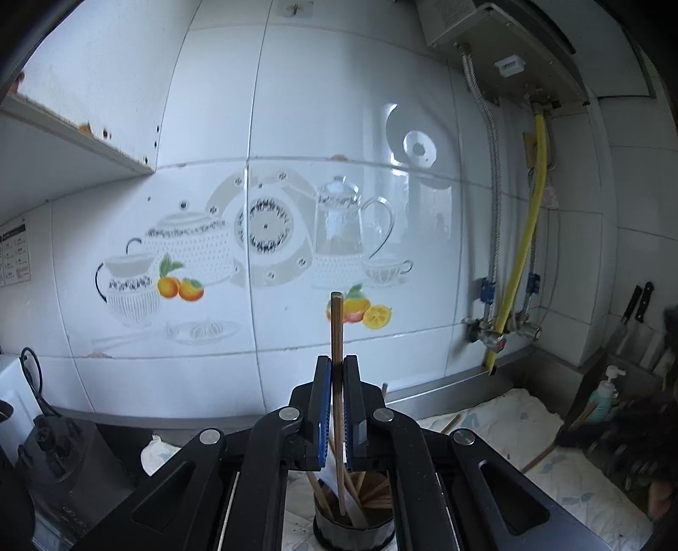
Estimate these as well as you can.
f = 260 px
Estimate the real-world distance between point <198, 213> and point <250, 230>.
0.072 m
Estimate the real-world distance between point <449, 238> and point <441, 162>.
0.127 m
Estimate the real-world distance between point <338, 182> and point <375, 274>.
0.137 m
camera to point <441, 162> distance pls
0.358 m
